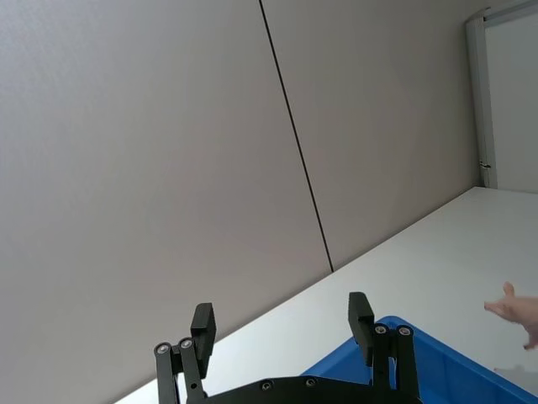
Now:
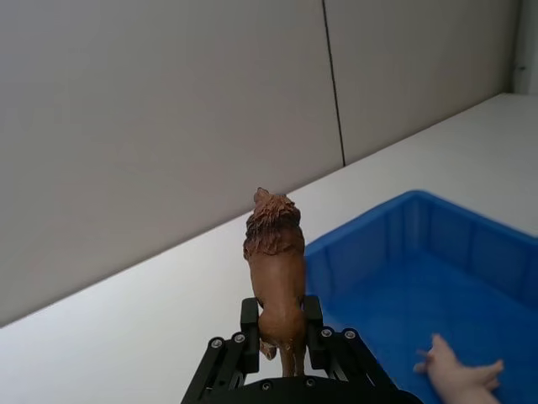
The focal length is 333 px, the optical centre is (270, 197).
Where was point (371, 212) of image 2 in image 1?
[347, 344]
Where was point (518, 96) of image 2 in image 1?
[489, 190]
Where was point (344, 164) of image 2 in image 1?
[332, 270]
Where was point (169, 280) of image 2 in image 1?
out of view
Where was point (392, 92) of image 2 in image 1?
[369, 199]
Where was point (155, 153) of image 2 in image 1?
[149, 283]
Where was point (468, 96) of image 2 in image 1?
[443, 193]
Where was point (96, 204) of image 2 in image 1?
[91, 338]
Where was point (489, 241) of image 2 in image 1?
[460, 375]
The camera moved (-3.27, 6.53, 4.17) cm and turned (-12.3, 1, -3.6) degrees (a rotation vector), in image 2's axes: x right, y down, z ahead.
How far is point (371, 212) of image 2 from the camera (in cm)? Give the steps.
Same point in image 1: (347, 344)
Lens distortion: small
With the camera's turn undone = (347, 344) rotated by (12.3, -1, 3.6) degrees = (329, 268)
Shift in y = 268 - 212 = 56 px
Pixels from centre = 268 - 197 = 71 px
Depth = (focal length * move down - pixels from centre * move ahead) / shift = (333 * 6.53 - 71 * 4.17) / 56 = (2174.49 - 296.07) / 56 = 1878.42 / 56 = 33.5 cm
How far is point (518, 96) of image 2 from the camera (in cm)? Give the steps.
Same point in image 1: (489, 190)
Lens distortion: small
With the camera's turn undone = (489, 190) rotated by (12.3, -1, 3.6) degrees = (488, 132)
Shift in y = 132 - 96 = 36 px
Pixels from centre = 132 - 197 = -65 px
Depth = (focal length * move down - pixels from centre * move ahead) / shift = (333 * 6.53 - (-65) * 4.17) / 36 = (2174.49 - (-271.05)) / 36 = 2445.54 / 36 = 67.9 cm
